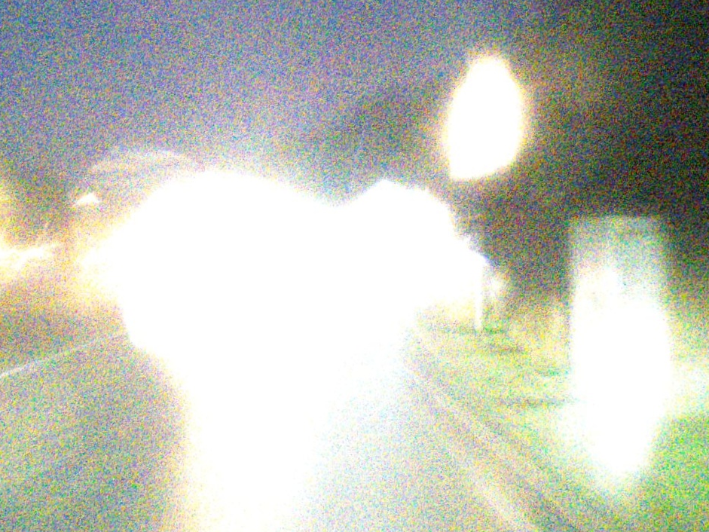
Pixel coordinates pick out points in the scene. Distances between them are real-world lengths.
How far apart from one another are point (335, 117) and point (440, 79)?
70.1ft

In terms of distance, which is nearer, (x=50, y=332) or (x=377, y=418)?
(x=377, y=418)

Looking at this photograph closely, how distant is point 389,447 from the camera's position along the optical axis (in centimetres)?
972

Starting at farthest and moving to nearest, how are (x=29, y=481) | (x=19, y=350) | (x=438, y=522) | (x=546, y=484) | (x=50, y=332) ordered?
(x=50, y=332)
(x=19, y=350)
(x=546, y=484)
(x=29, y=481)
(x=438, y=522)

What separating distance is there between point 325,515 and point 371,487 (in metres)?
0.89

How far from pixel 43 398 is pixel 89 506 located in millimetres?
4983

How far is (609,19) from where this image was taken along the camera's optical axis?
1913 cm

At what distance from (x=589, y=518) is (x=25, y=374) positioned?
869cm

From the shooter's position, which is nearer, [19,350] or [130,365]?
[130,365]

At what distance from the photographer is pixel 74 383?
43.7 ft

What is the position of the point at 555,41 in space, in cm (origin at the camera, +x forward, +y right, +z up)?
(2094, 340, 363)

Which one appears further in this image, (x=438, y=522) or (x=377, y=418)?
(x=377, y=418)

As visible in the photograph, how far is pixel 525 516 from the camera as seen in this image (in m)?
7.31

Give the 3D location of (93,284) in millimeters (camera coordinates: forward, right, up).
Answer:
(36592, -7974, -540)

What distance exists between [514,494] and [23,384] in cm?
677

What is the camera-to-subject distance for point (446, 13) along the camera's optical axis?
21.1 m

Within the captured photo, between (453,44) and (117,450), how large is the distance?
13.6m

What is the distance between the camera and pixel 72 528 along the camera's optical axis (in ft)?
21.6

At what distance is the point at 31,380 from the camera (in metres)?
13.5

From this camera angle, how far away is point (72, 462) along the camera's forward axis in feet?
27.5

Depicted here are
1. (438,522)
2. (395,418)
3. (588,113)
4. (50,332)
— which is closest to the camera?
(438,522)

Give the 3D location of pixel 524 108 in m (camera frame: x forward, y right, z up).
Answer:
(21.21, 2.90, 2.58)

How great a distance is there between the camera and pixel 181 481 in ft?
26.0
